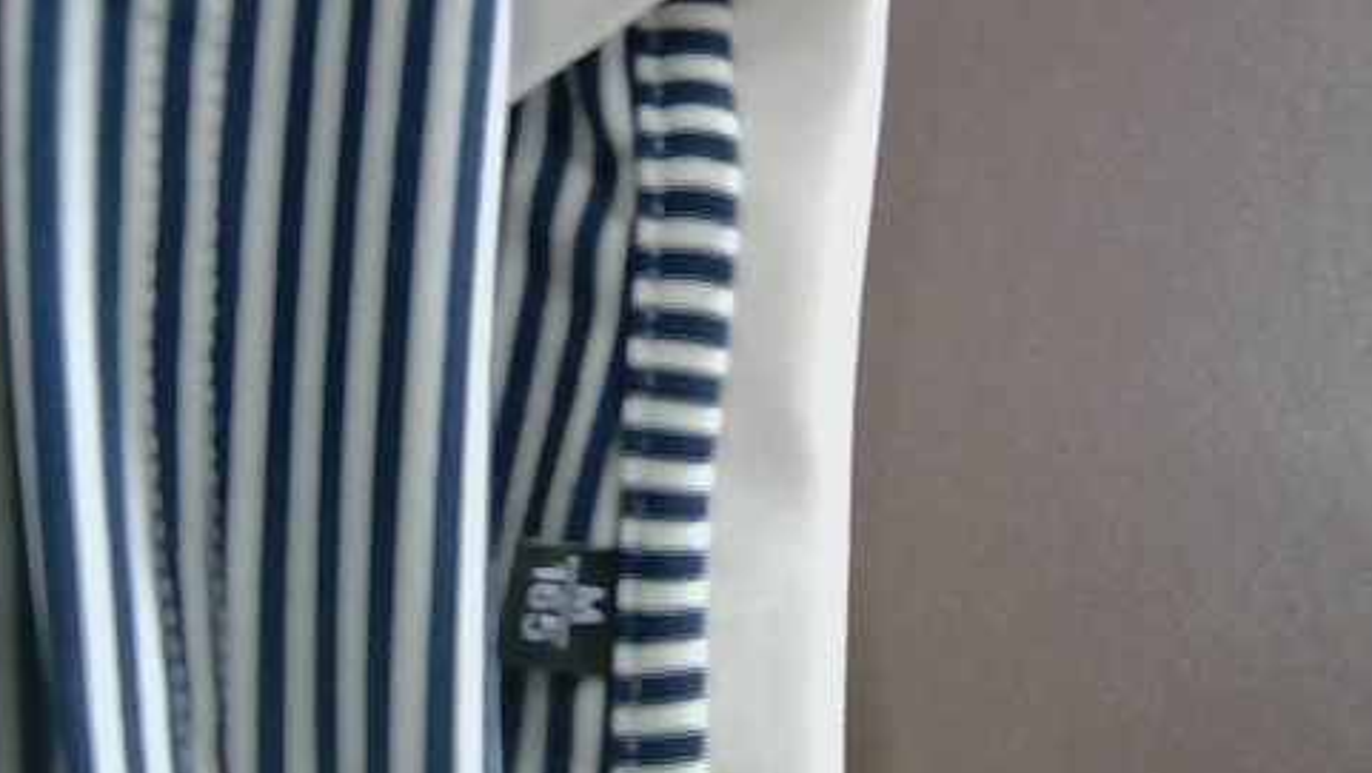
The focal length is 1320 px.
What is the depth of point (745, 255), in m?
0.152
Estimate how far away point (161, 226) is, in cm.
13.5
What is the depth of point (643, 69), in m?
0.149
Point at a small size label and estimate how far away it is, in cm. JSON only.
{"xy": [563, 586], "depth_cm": 14.7}
